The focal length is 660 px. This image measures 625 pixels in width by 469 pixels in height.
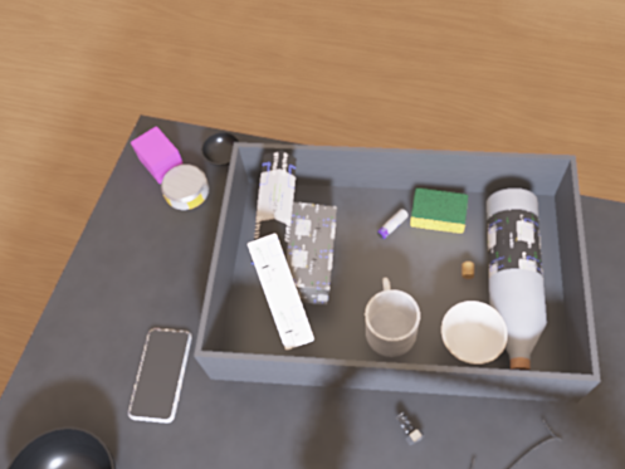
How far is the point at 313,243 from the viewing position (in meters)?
1.116

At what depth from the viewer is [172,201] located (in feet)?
4.119

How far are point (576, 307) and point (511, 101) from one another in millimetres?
1342

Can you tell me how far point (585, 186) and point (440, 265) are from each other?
3.593 ft

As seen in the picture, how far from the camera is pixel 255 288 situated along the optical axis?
118.1cm

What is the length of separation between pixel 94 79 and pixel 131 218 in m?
1.333

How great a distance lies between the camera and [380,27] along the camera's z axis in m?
2.443

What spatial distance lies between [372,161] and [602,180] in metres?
1.183

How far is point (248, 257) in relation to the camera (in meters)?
1.213

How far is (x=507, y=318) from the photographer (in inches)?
40.71

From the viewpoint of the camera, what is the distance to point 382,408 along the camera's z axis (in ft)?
3.484

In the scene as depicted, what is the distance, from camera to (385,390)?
3.528ft

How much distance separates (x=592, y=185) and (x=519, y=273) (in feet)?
3.768

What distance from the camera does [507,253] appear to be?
1.082 m

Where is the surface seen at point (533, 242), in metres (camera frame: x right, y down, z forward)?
(0.371, 0.013, 1.093)

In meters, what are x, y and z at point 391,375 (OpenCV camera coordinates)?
(0.121, 0.215, 1.000)

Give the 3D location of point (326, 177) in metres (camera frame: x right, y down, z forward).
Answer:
(0.026, -0.107, 1.250)

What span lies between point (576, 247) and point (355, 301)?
380 millimetres
